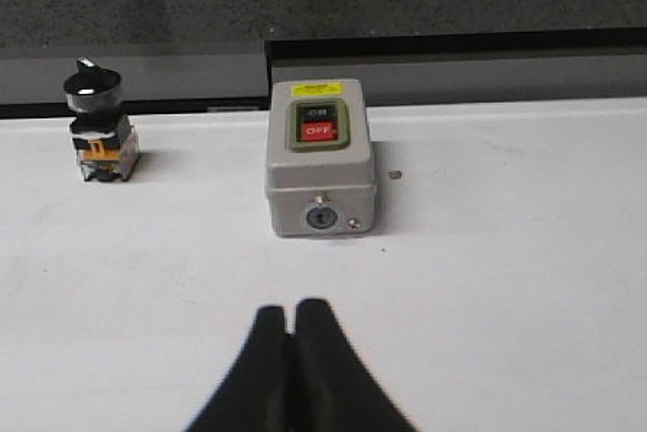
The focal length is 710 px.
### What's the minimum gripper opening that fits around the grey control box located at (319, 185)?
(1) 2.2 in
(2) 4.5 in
1

